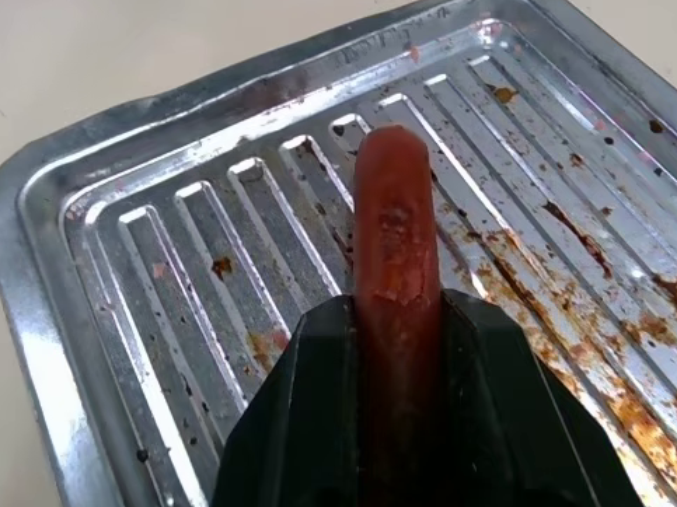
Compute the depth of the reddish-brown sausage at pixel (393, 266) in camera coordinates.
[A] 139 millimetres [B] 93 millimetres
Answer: [B] 93 millimetres
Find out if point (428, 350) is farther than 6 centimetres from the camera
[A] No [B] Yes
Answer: [B] Yes
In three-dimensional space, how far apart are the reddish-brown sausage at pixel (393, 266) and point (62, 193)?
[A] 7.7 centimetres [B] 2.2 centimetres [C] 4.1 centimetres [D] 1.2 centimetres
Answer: [A] 7.7 centimetres
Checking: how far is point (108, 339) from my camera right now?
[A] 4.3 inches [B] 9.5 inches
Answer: [A] 4.3 inches
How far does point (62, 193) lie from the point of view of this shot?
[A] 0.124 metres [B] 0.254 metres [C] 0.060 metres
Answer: [A] 0.124 metres
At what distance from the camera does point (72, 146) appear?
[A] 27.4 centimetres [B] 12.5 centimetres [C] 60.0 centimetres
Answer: [B] 12.5 centimetres
